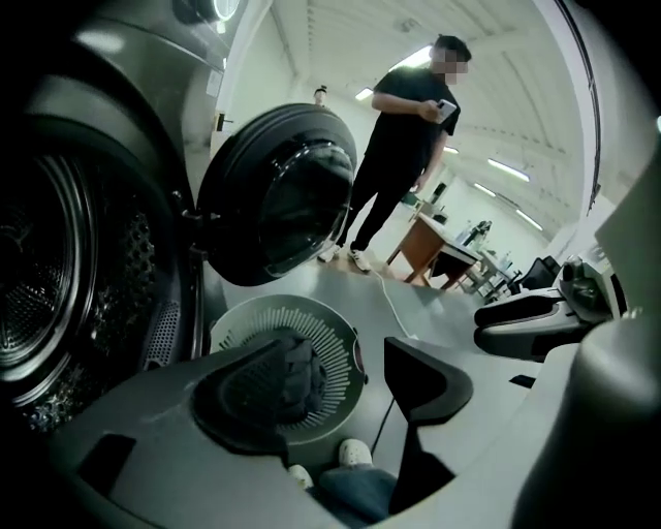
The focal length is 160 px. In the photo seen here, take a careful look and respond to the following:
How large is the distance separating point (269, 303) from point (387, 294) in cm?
80.7

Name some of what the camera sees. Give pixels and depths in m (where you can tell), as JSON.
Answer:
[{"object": "basket", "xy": [336, 342], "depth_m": 0.447}, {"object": "drum", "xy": [41, 280]}, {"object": "door", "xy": [274, 191], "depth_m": 0.229}, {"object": "clothes", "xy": [294, 367], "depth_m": 0.385}, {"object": "standing person", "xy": [403, 135], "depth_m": 0.649}]

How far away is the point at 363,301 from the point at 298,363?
550 mm

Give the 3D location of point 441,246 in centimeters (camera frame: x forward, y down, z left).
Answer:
(96.6, -12.5, -74.3)

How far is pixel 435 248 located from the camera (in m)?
1.01

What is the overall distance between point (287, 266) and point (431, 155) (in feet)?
3.29

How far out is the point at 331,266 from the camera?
1156 mm

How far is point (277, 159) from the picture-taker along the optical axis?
204mm

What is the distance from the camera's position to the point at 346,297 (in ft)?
2.81

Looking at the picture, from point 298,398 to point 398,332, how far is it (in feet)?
2.11

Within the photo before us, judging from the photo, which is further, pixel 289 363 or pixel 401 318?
pixel 401 318

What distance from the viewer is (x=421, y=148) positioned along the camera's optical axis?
672mm

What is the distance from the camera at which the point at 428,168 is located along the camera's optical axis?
790mm

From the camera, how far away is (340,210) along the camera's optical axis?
0.46 metres

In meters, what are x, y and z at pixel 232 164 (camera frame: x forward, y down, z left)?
(0.168, -0.134, 0.136)

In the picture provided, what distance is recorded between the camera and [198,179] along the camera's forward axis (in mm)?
171

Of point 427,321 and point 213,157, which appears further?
point 427,321

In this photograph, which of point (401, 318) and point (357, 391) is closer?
point (357, 391)
